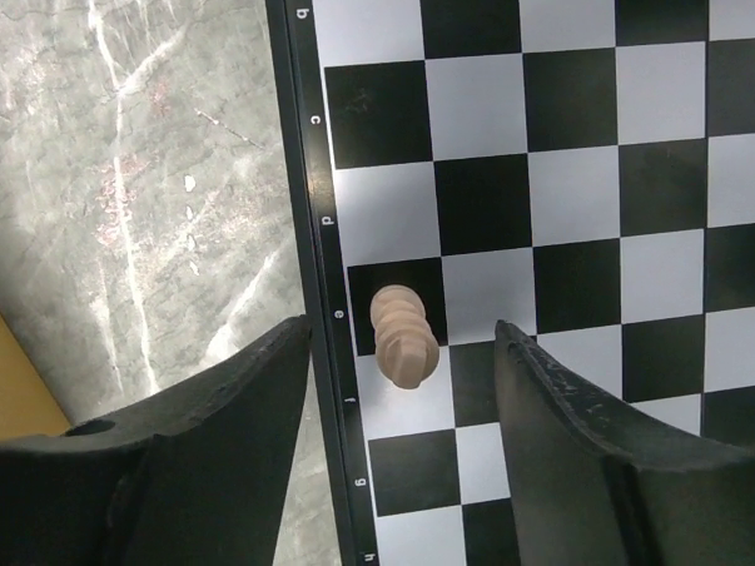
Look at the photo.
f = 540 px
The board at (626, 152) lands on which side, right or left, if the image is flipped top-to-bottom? Right.
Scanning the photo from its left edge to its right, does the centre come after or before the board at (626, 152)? Before.
